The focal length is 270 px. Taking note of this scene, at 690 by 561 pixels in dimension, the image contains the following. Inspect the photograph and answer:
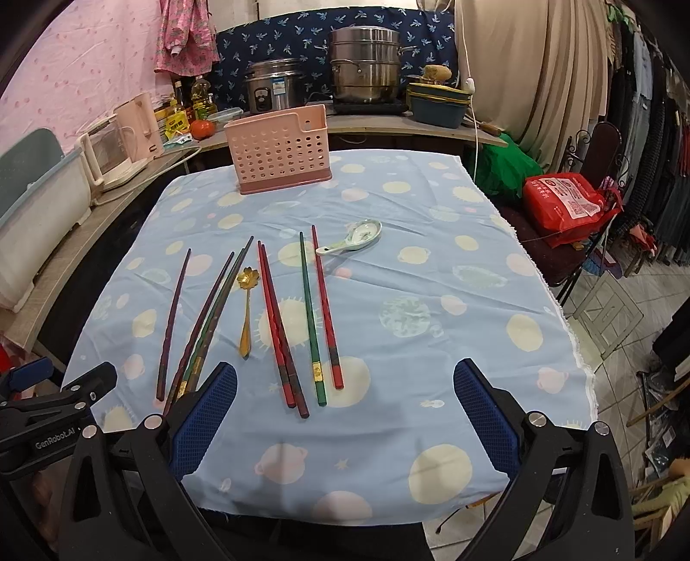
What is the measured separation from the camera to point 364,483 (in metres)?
0.162

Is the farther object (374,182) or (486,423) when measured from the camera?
(374,182)

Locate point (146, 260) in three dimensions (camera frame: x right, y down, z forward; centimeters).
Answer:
(-33.9, -5.0, 35.7)

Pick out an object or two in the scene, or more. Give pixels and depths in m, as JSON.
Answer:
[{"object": "ceramic spoon", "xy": [352, 236], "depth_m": 0.352}]

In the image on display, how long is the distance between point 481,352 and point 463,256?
143mm

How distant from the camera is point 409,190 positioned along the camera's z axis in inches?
17.45

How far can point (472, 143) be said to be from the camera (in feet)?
2.601

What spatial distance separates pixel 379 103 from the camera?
80.6 cm

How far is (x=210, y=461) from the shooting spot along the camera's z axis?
0.169 metres

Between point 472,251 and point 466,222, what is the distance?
0.231 feet

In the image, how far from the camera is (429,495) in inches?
5.92

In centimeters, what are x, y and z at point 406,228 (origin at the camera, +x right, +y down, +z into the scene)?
(8.3, -8.7, 36.5)

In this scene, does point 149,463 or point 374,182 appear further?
point 374,182

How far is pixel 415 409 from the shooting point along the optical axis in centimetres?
20.1

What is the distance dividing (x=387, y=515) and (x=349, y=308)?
198 mm

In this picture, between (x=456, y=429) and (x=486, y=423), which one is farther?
(x=456, y=429)

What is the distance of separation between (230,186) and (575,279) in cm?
130.6

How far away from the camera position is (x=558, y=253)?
75.9 cm
